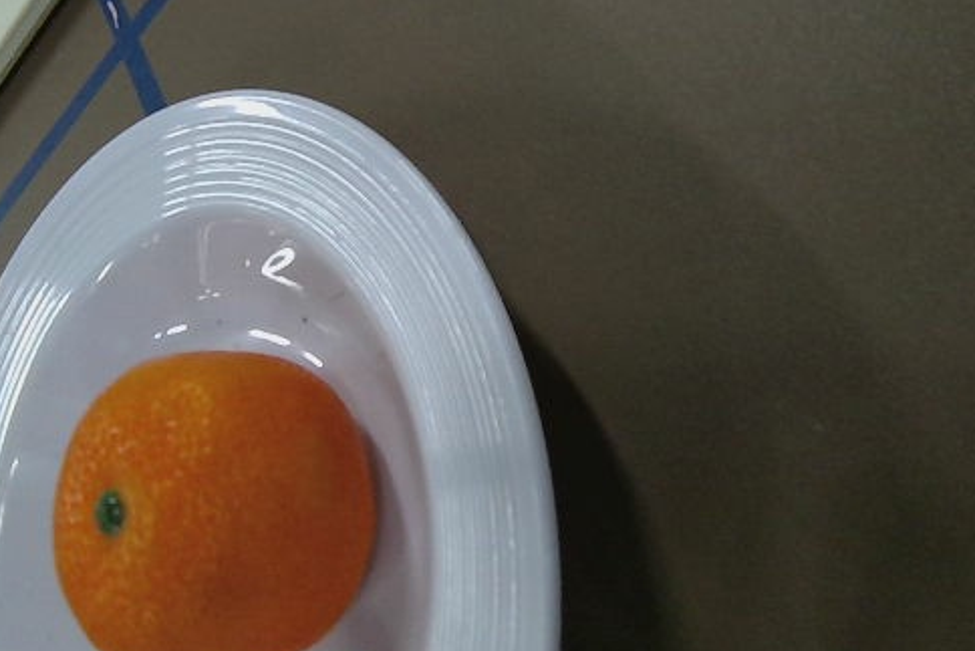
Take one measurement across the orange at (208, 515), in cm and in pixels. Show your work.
Actual size ≈ 6.0 cm
Opposite edges: (55, 515), (373, 515)
Size in pixels = 373 − 55 = 318 px
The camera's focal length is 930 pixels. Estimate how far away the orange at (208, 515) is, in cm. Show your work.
Distance from the camera = focal length × actual size / size in pixels = 930 × 6.0 / 318 = 17.5 cm
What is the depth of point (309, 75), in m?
0.27
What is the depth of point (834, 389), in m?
0.16
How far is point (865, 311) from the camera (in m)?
0.16
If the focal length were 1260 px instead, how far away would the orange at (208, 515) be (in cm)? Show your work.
Distance from the camera = focal length × actual size / size in pixels = 1260 × 6.0 / 318 = 23.8 cm
